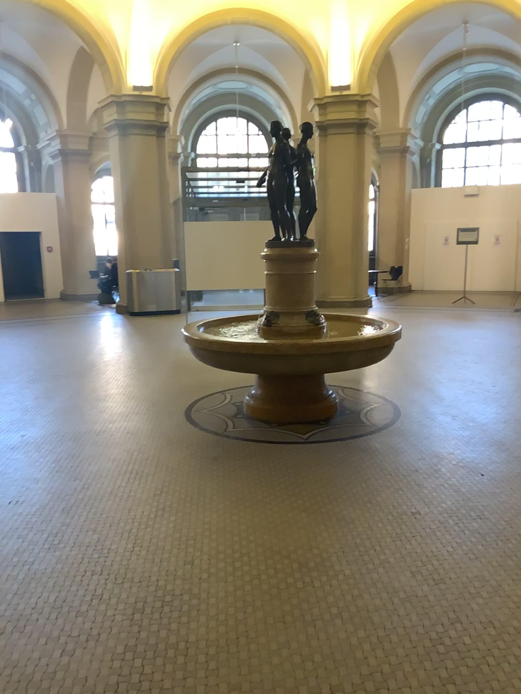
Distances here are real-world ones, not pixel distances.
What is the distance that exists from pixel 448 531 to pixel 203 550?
1.28 m

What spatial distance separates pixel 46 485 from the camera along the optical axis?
3.69 meters

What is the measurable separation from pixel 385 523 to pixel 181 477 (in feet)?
4.53

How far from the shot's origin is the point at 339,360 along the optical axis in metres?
4.43

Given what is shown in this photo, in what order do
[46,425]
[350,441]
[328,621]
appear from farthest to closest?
[46,425], [350,441], [328,621]

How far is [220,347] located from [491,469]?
2150 mm

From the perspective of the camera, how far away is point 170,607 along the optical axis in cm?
244

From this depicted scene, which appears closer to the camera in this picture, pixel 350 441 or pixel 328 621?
pixel 328 621

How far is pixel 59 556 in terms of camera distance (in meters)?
2.86

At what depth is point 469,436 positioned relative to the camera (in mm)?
4406

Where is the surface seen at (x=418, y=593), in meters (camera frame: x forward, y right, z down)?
(2.51, 0.69, 1.11)

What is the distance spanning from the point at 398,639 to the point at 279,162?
382 centimetres

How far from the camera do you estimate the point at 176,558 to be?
2822mm

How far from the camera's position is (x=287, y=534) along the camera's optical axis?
305cm

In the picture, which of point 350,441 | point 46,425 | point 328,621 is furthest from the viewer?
point 46,425

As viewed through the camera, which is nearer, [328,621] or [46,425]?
[328,621]

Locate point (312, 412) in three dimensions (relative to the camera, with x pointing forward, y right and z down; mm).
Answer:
(4980, 456, 630)

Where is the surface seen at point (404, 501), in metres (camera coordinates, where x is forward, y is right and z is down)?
(3.39, 0.85, 0.96)

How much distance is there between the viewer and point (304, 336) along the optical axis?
4629 millimetres

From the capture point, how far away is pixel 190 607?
8.02ft

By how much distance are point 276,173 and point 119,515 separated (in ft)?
10.1

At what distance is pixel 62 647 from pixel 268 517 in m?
1.31
